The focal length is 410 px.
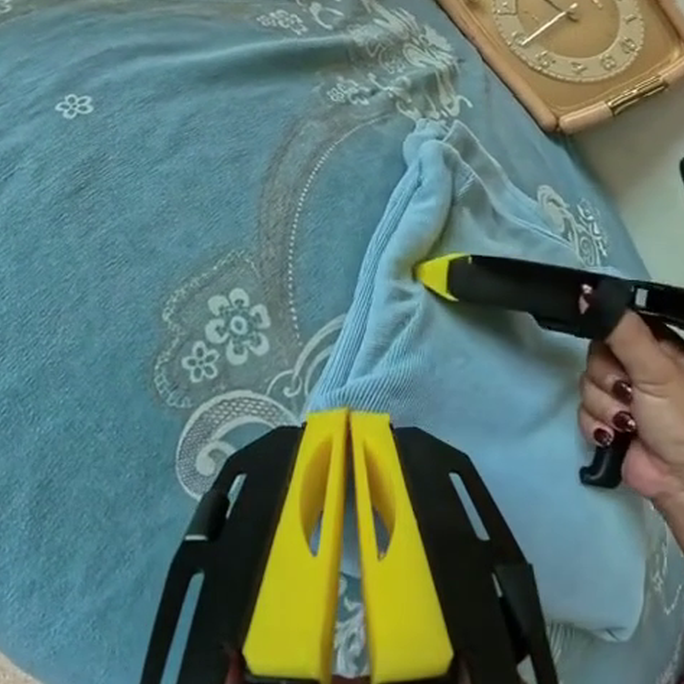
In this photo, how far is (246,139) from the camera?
359mm

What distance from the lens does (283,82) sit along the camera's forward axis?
0.415 meters

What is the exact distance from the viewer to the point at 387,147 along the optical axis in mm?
475

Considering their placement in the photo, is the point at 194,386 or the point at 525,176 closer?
the point at 194,386

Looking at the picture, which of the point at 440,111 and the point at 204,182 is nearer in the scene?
the point at 204,182

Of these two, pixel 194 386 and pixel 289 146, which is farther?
pixel 289 146

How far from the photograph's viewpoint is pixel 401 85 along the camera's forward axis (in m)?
0.535

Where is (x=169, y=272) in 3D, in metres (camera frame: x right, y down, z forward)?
(-0.124, -0.054, 0.280)

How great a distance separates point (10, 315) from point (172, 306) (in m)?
0.112

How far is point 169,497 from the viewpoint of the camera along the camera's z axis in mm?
230

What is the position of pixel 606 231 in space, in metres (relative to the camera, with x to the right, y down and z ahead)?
(0.658, -0.307, 0.884)

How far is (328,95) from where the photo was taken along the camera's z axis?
0.450 m

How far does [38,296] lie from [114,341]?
62mm

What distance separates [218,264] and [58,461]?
180 millimetres

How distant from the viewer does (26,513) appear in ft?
0.583

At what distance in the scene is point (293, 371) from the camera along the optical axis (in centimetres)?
31.0

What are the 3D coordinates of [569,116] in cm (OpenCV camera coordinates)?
(52.0, -55.9, 80.1)

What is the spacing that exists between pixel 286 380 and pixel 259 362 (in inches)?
0.98

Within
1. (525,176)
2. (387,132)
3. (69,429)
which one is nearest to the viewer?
(69,429)

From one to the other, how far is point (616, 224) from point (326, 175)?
974mm

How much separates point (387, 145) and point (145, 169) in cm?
29.9

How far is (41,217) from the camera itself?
0.776 ft

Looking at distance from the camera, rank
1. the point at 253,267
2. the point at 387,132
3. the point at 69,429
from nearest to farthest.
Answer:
the point at 69,429, the point at 253,267, the point at 387,132
